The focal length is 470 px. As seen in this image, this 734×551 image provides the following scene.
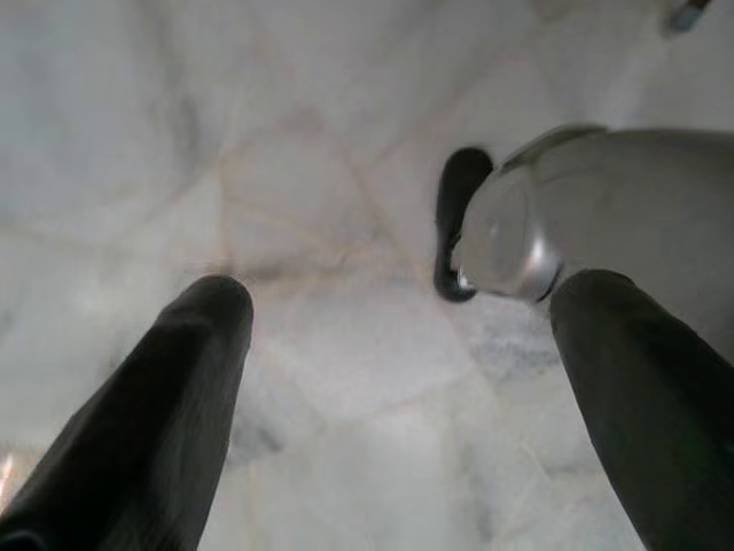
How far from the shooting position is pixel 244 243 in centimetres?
58.8

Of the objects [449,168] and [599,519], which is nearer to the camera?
[449,168]

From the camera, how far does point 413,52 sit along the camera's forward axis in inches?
21.46

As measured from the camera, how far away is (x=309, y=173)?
0.571 m

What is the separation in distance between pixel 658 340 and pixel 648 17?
0.623 meters

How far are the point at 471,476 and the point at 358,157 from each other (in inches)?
17.61

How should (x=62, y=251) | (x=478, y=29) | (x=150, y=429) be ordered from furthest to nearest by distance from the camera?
(x=62, y=251) > (x=478, y=29) > (x=150, y=429)

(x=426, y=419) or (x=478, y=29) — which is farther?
(x=426, y=419)

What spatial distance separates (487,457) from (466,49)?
0.517 meters

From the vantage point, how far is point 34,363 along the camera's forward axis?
0.631 meters

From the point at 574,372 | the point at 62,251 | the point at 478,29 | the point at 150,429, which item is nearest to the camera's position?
the point at 150,429

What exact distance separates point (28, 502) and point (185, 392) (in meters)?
0.020

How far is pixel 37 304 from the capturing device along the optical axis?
2.024 ft

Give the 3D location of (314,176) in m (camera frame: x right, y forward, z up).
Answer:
(-0.069, 0.571, 0.121)

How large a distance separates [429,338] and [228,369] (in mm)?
533

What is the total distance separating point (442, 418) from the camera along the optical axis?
618 mm

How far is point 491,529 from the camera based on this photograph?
0.644 m

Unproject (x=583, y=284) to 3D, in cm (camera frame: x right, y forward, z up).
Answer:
(4.3, 9.5, -0.2)

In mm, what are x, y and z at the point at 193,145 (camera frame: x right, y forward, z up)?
(-218, 572, 159)

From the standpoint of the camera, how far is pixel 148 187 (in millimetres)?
583

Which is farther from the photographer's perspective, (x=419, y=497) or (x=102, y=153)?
(x=419, y=497)

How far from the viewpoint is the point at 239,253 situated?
0.590 metres

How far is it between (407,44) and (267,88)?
0.173m
